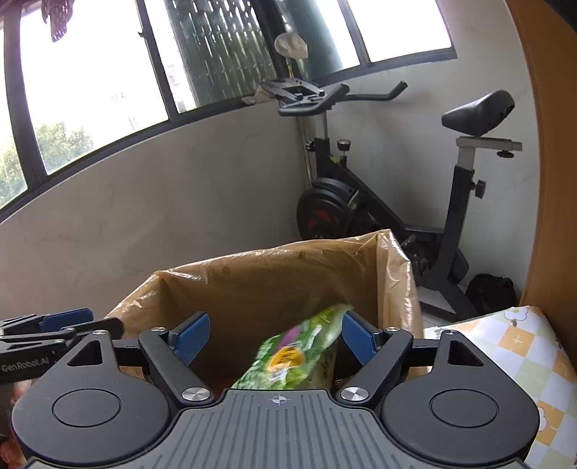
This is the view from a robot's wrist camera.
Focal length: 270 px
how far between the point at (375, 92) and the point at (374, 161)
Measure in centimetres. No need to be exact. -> 34 centimetres
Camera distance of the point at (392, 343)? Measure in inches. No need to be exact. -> 3 inches
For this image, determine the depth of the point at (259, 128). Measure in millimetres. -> 1260 millimetres
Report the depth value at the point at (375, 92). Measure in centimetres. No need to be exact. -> 96 centimetres
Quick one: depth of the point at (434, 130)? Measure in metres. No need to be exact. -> 0.84 metres
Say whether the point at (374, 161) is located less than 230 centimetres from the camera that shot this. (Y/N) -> Y
